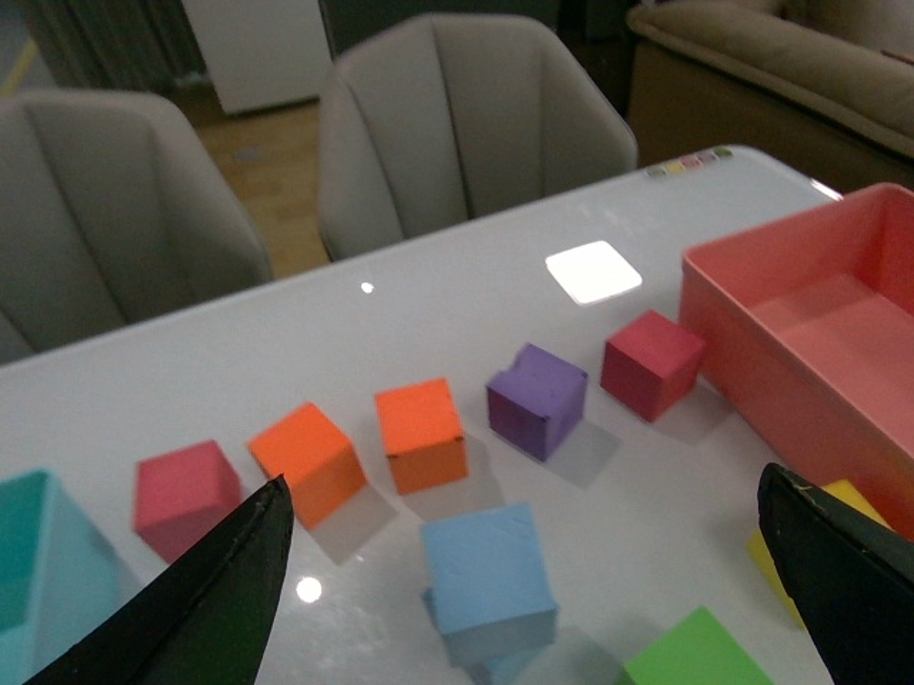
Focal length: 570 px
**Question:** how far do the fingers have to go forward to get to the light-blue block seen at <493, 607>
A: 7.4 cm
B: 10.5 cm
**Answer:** B

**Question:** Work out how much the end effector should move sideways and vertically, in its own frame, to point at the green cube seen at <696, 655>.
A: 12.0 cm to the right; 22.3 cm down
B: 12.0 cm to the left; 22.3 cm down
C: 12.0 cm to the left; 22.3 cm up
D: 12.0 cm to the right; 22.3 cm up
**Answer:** A

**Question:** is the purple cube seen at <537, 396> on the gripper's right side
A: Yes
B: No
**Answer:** A

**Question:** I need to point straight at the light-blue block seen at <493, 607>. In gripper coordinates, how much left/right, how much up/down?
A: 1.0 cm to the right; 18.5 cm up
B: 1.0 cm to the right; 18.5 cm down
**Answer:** B

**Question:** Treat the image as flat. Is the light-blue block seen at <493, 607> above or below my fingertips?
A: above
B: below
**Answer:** B

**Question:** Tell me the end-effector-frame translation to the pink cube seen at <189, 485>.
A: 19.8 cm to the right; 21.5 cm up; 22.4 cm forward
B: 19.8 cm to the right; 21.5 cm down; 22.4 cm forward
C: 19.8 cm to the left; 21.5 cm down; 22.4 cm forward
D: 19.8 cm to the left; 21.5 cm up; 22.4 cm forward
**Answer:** C

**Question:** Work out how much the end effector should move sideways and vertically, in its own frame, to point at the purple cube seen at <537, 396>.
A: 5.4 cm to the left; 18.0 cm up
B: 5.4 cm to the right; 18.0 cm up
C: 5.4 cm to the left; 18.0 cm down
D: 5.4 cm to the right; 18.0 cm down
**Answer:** D

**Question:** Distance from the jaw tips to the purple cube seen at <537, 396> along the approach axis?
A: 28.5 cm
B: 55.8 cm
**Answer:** A

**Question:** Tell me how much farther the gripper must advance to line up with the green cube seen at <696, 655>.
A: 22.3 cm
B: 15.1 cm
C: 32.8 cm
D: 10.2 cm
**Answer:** D

